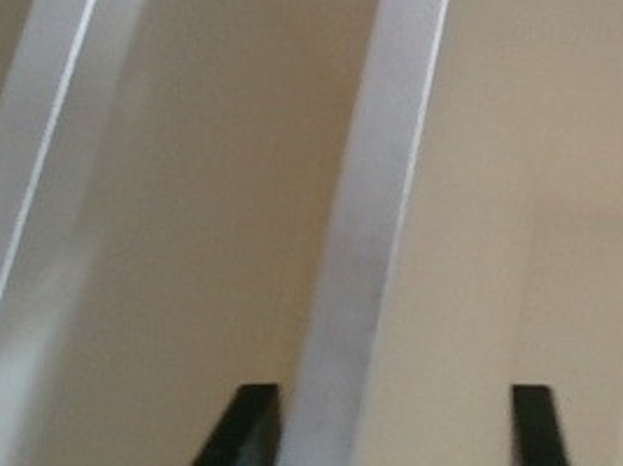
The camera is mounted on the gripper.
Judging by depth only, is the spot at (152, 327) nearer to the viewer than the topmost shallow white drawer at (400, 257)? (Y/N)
N
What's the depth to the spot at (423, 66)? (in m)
Maybe 0.146 m.
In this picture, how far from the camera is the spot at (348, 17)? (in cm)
It's roughly 22.4 cm from the lens.
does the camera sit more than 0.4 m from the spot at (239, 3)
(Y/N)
N
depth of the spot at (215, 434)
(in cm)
Somewhere near 14.9 cm.
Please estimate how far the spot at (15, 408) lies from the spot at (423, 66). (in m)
~0.094 m
